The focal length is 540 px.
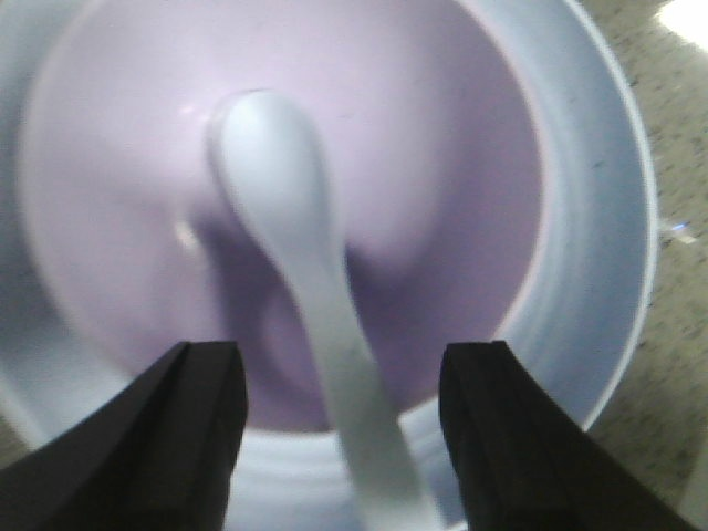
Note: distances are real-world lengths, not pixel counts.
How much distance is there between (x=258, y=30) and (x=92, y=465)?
0.518ft

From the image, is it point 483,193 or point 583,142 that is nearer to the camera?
point 483,193

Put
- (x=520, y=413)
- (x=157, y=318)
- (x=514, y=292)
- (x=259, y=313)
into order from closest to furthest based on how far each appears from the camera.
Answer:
(x=520, y=413) < (x=514, y=292) < (x=157, y=318) < (x=259, y=313)

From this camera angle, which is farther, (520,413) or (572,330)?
(572,330)

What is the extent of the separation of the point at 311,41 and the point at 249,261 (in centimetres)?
8.0

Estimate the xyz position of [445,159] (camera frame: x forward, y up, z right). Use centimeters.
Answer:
(18.0, 2.7, 3.4)

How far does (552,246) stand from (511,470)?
144 mm

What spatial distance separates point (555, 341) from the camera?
0.194 meters

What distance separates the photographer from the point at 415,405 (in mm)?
142

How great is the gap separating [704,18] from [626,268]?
11.9 cm

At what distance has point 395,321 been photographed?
17.3 centimetres

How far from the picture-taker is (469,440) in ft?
0.298

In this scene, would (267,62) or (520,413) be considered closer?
(520,413)

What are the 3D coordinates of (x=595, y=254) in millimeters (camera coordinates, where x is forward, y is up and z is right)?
(194, -4, 89)

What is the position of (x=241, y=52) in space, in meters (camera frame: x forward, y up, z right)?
(0.196, 0.068, -0.036)

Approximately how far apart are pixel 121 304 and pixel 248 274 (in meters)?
0.047

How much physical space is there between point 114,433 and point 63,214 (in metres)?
0.102

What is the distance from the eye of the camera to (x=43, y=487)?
6.5 centimetres

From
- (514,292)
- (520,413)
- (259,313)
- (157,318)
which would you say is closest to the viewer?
(520,413)

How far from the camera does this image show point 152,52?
0.180 metres

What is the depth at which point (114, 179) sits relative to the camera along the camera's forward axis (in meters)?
0.182

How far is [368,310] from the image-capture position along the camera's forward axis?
7.21 inches

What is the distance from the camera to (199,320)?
181mm
